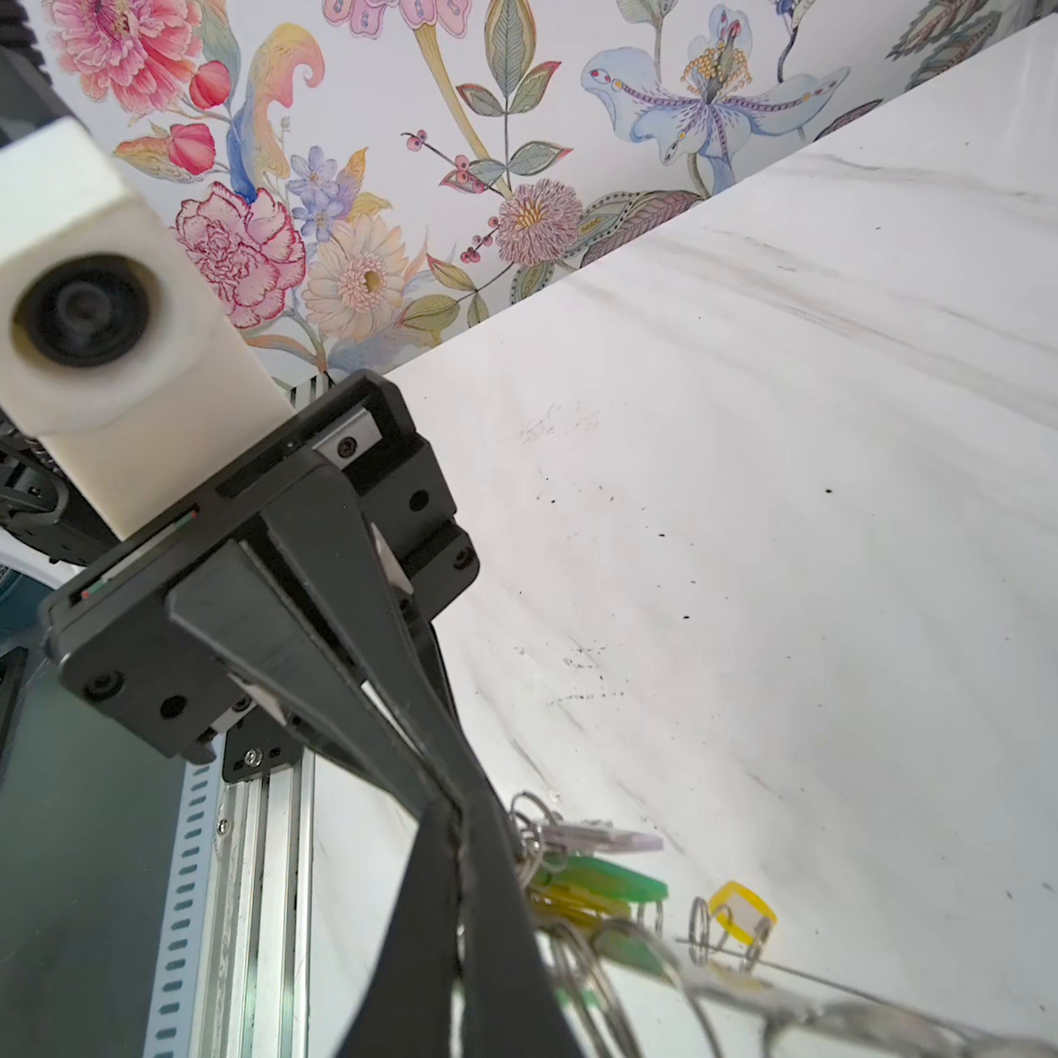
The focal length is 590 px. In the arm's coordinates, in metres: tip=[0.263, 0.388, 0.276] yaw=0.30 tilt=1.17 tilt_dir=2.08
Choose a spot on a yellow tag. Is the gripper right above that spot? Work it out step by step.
Yellow tag: pixel (743, 909)
Spot straight below the gripper: (686, 933)
Offset right in the image ≈ 0.029 m
Offset up in the image ≈ 0.008 m
Image right, in the arm's axes = (cos(yaw), sin(yaw)) = (cos(0.30), sin(0.30)) = (0.955, 0.296)
Image up, in the arm's axes = (-sin(yaw), cos(yaw)) = (-0.296, 0.955)
Move = offset right · image right + offset up · image up = 0.029 · (0.955, 0.296) + 0.008 · (-0.296, 0.955) = (0.025, 0.016) m
Goal = tip + move = (0.263, 0.388) + (0.025, 0.016) = (0.288, 0.404) m
Distance to move = √(0.025² + 0.016²) = 0.030 m
Lined up (within 0.02 m)? 0.030 ≥ 0.02, so no
